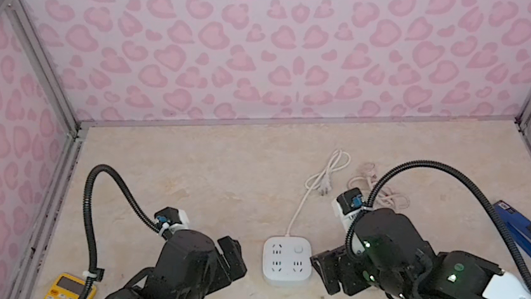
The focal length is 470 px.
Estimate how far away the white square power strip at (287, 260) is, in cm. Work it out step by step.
Real size ≈ 10.5 cm
Edges: (287, 234), (287, 285)
Apparent size = 285 - 234 = 51 px
Distance from the camera = focal length × real size / apparent size = 470 × 10.5 / 51 = 96.8 cm
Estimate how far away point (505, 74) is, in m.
1.162
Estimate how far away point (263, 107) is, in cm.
123.7
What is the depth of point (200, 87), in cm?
118.1
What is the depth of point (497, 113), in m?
1.253
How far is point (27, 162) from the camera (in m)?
1.080
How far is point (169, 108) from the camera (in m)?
1.241
